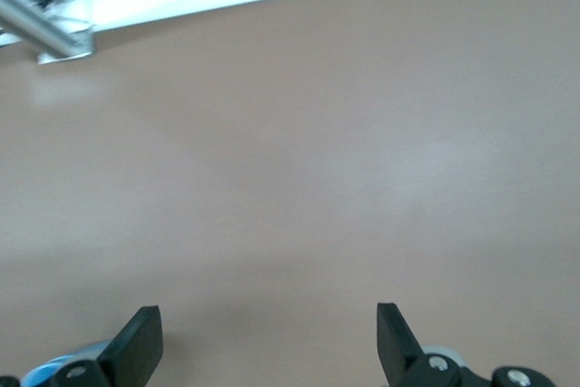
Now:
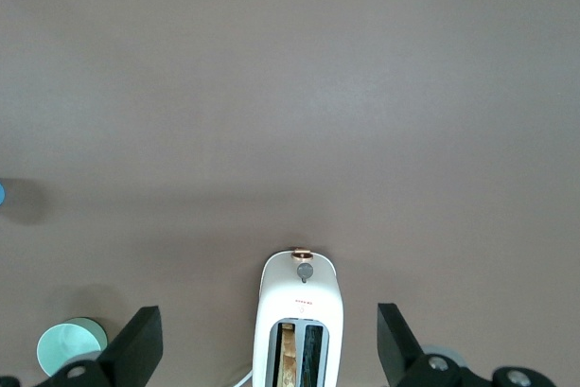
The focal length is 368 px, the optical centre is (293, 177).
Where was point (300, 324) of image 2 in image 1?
out of view
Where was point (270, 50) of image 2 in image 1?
[458, 130]
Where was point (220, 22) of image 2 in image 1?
[391, 106]
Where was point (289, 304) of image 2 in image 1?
out of view
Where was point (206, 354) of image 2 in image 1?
out of view
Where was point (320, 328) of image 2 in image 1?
out of view
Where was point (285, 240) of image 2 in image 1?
hidden
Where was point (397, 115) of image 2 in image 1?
out of view
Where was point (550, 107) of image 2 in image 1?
out of view
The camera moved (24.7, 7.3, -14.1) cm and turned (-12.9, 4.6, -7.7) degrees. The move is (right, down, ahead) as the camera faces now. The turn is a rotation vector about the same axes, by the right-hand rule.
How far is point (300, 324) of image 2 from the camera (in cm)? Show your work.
Same point in image 1: out of view, so can't triangulate
Depth ≈ 54.4 cm
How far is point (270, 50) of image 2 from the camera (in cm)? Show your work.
Same point in image 1: (458, 130)
Lens distortion: small
Corrected for the turn = (458, 130) rotated by (12.9, -4.6, 7.7) degrees = (441, 67)
Parallax in x = 441 - 270 = 171 px
Pixels from centre = 441 - 293 = 148 px
Depth = (focal length · move right - pixels from centre · move ahead) / parallax = (368 · 24.7 - 148 · (-14.1)) / 171 = (9089.6 - (-2086.8)) / 171 = 11176.4 / 171 = 65.4 cm
